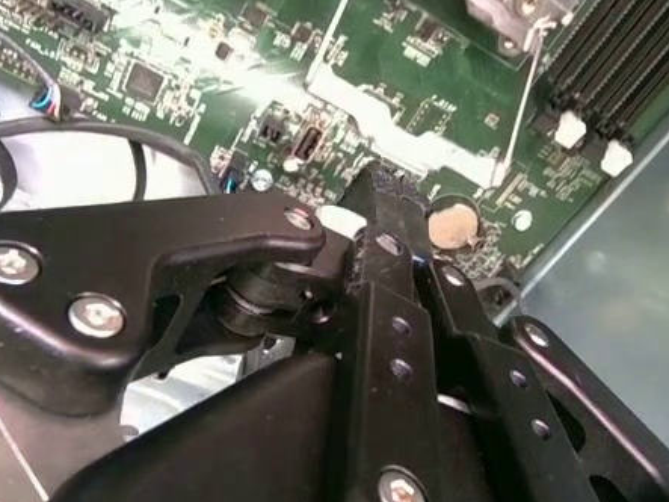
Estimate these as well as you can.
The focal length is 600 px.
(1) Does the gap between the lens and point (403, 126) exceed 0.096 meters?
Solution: Yep.
